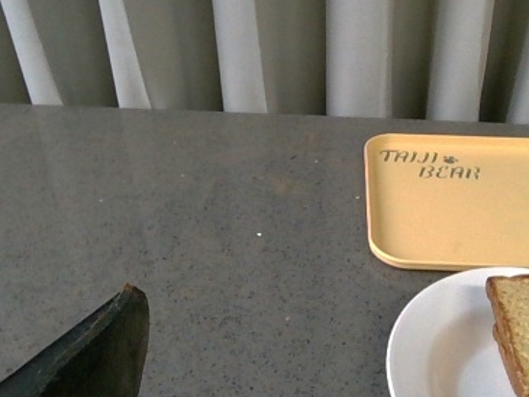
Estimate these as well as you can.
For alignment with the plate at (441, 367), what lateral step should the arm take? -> right 6.9 centimeters
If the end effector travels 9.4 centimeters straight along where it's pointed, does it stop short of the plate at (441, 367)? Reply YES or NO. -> YES
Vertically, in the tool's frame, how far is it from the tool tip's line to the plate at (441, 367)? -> down 22.6 centimeters
